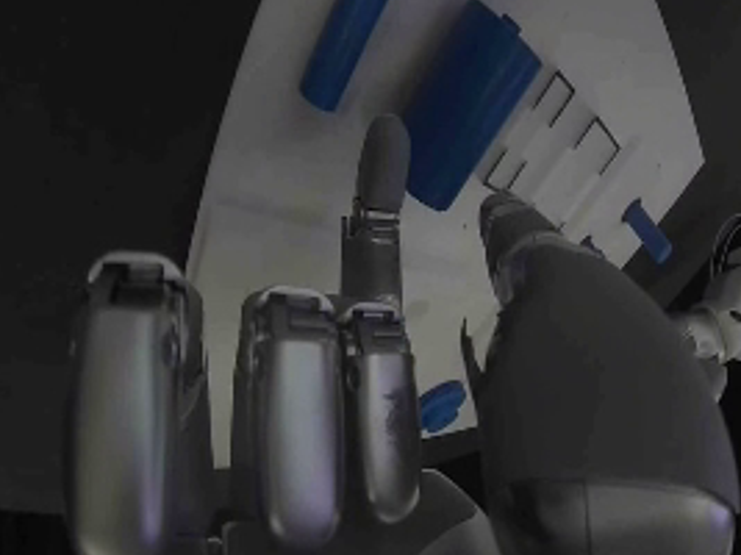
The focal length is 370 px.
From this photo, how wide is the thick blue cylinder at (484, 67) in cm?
~3.1cm
